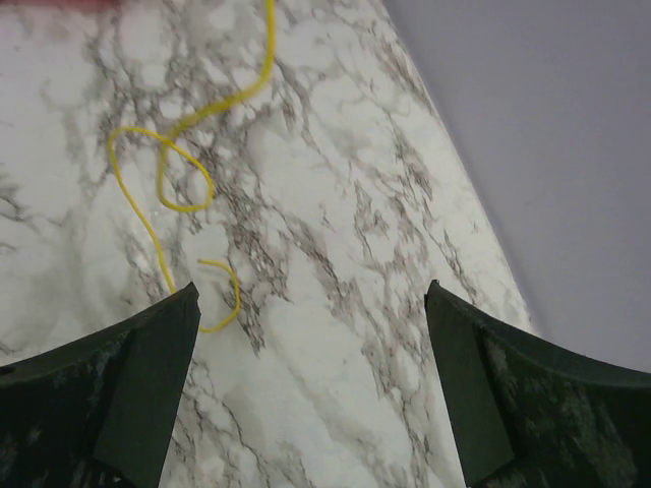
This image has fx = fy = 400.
<question>What's the camera depth reading for point column 75, row 59? Roughly is fine.</question>
<answer>It's roughly 38 cm from the lens.</answer>
<question>Tell me the distance from the viewpoint to point column 411, row 83. Roughly is fine.</question>
<answer>About 56 cm.</answer>
<question>In this picture, how far from the camera is point column 457, row 225? Roughly is fine.</question>
<answer>Roughly 49 cm.</answer>
<question>Could you check which is nearer to the camera, point column 50, row 430 or point column 352, row 462?</question>
<answer>Point column 50, row 430 is the nearer one.</answer>
<question>distance from point column 50, row 430 to point column 75, row 59? Roughly is fine.</question>
<answer>Roughly 43 cm.</answer>
<question>From the camera, how far is point column 90, row 440? Roughly is fine.</question>
<answer>Somewhere near 8 cm.</answer>
